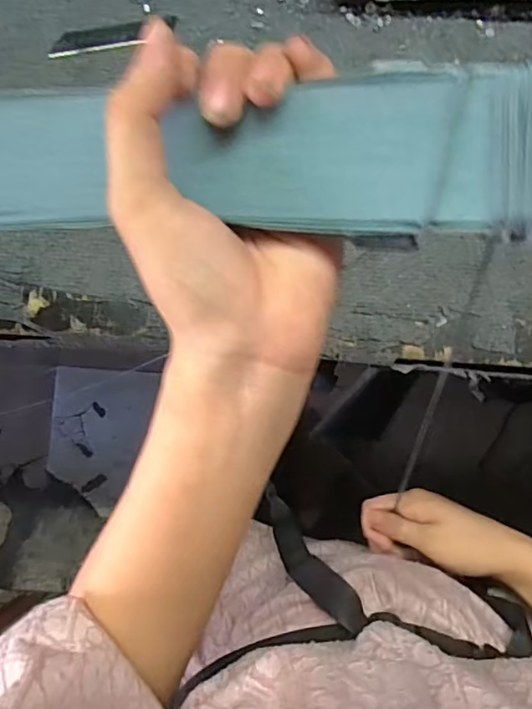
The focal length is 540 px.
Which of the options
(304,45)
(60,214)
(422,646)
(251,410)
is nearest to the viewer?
(304,45)

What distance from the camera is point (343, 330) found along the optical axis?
0.426 meters

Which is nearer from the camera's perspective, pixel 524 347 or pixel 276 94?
pixel 276 94

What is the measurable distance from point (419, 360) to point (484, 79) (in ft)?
0.959

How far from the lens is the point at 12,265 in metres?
0.432

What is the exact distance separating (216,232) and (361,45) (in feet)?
1.096

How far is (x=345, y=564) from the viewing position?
0.403 metres

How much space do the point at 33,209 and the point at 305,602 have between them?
0.305 m

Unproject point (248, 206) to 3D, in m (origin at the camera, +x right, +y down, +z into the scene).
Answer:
(-0.006, -0.052, 0.188)

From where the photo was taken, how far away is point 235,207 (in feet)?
0.621

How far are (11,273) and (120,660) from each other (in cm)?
30.9

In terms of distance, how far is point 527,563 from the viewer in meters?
0.397

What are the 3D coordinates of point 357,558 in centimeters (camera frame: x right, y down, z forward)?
(7.1, 15.8, 41.7)

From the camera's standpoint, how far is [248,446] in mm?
210

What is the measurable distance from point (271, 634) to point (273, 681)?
0.123 metres

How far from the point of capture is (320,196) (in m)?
0.179

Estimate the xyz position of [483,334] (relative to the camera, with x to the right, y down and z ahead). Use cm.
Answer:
(17.2, -1.6, 42.6)

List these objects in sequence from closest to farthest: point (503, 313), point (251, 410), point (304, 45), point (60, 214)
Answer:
point (304, 45) < point (251, 410) < point (60, 214) < point (503, 313)

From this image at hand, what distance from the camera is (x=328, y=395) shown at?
1.109 m

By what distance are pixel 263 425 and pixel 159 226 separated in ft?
0.273

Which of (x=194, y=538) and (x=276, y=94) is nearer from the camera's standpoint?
(x=276, y=94)

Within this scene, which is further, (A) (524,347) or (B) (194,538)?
(A) (524,347)

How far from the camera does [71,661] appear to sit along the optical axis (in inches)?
9.00
